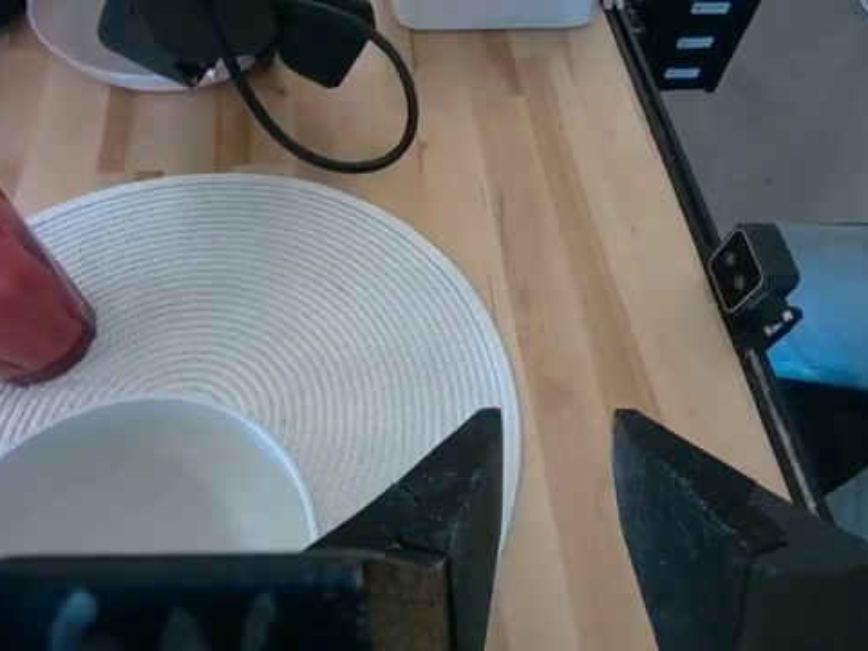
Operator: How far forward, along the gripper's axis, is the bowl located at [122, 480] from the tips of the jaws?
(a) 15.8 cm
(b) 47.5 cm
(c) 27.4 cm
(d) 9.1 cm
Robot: a
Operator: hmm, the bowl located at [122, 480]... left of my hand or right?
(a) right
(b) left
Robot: b
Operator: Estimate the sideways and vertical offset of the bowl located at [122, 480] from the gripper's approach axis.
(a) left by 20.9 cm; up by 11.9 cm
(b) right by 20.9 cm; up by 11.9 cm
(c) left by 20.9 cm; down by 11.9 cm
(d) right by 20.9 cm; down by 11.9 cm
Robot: c
